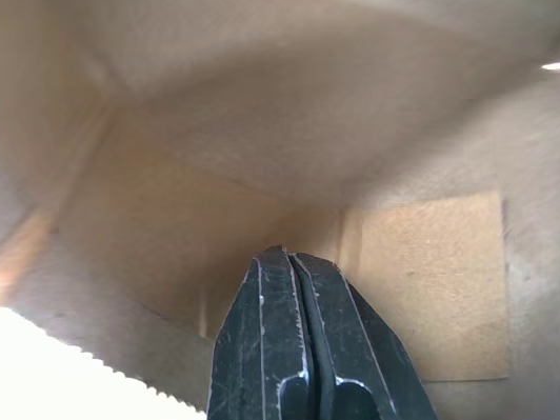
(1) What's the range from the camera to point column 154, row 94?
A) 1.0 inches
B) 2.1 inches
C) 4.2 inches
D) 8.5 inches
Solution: C
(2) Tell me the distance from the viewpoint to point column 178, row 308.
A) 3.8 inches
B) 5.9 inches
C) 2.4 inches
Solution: A
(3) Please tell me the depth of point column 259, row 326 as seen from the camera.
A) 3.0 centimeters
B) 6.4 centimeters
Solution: B
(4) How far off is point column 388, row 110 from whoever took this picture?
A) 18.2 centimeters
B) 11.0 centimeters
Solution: B
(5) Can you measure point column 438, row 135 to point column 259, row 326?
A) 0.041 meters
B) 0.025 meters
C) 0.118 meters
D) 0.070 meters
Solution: D
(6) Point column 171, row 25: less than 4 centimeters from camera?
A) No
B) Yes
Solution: A
